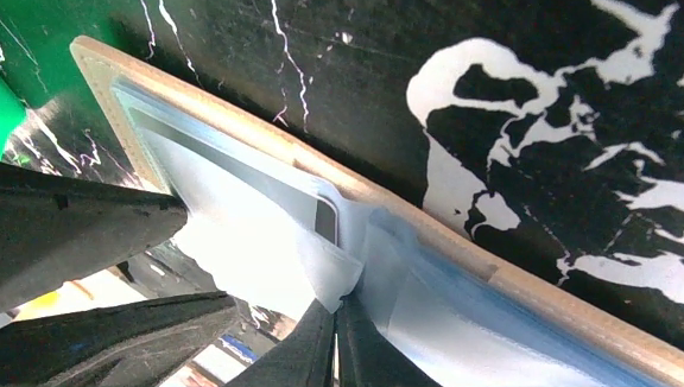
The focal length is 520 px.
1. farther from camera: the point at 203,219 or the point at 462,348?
the point at 203,219
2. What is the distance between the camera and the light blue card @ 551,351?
9.0 cm
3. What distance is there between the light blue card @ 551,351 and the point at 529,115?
4.7 cm
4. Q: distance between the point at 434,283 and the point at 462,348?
2.0 cm
